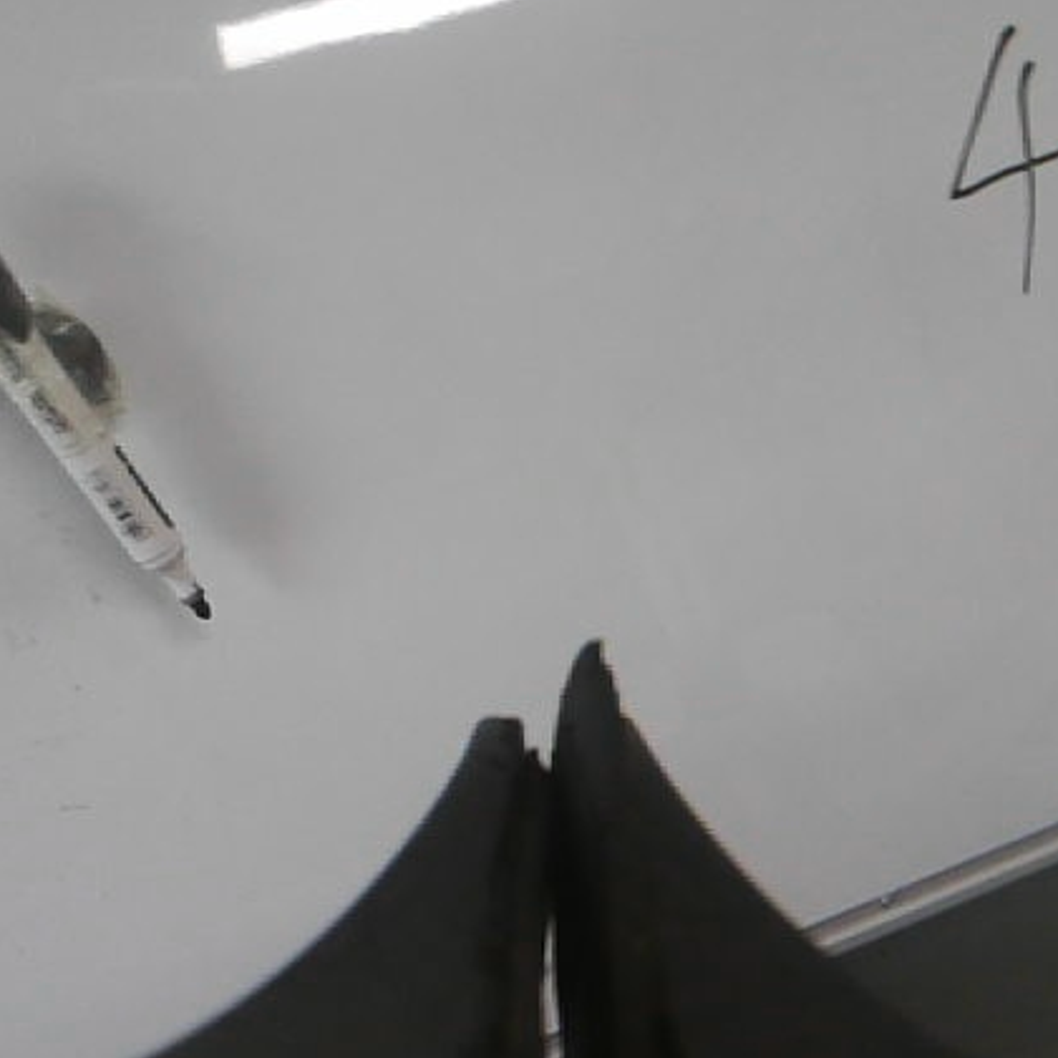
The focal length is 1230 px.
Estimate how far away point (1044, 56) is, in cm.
40.8
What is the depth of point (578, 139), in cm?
37.1
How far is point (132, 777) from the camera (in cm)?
39.1
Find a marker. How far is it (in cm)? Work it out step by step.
Pixel: (41, 353)
Opposite edges: (31, 419), (106, 360)
Size in the image = √((106 - 31)² + (419 - 360)²) = 95 px
Actual size ≈ 2.7 cm
Depth = focal length × actual size / size in the image = 1230 × 2.7 / 95 = 35.0 cm
